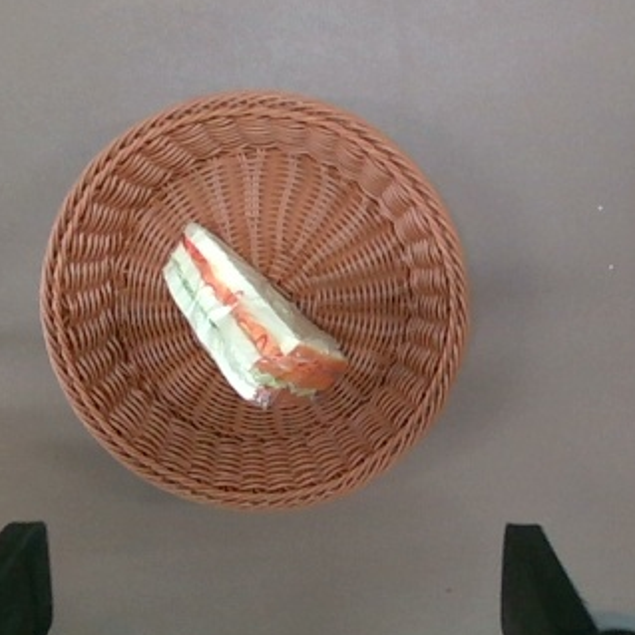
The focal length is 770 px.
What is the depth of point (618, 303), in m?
0.587
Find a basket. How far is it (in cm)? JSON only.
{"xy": [375, 200], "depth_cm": 55.4}
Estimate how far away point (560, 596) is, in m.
0.119
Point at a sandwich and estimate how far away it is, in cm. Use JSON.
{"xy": [245, 313], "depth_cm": 48.1}
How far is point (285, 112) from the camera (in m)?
0.506
